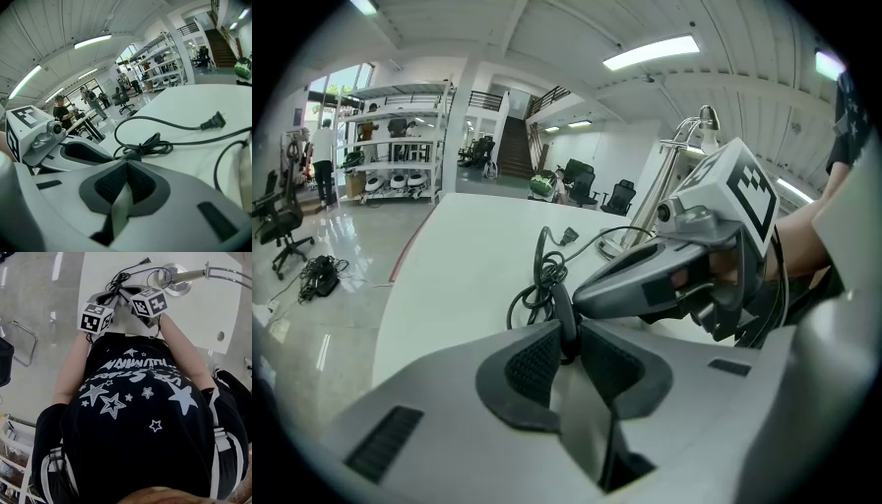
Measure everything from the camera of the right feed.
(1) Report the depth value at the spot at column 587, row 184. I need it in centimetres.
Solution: 303.4 cm
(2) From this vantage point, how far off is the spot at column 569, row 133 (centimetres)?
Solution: 414.1 cm
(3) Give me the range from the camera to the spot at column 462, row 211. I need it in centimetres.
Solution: 26.4 cm
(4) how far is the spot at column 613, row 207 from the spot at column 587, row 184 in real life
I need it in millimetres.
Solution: 752 mm
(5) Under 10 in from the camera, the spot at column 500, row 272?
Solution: yes
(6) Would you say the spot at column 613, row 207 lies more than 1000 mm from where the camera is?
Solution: yes
